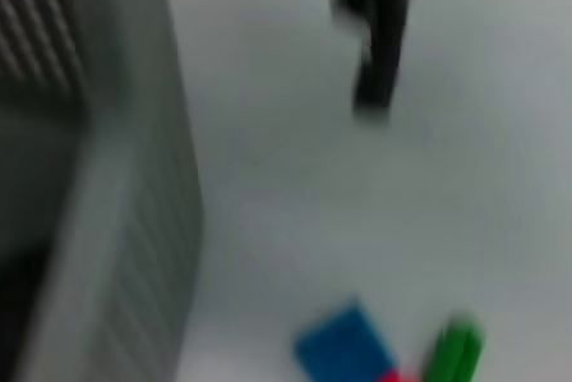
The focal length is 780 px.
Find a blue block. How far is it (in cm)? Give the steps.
Pixel: (340, 353)
Edge pixels: (310, 379), (379, 338)
Size in the image = sqrt((379 - 310)^2 + (379 - 338)^2) = 80 px
Physical size: about 3.2 cm
Depth = focal length * physical size / size in the image = 780 * 3.2 / 80 = 31.2 cm
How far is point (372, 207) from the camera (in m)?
0.347
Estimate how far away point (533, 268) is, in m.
0.338
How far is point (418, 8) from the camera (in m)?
0.398
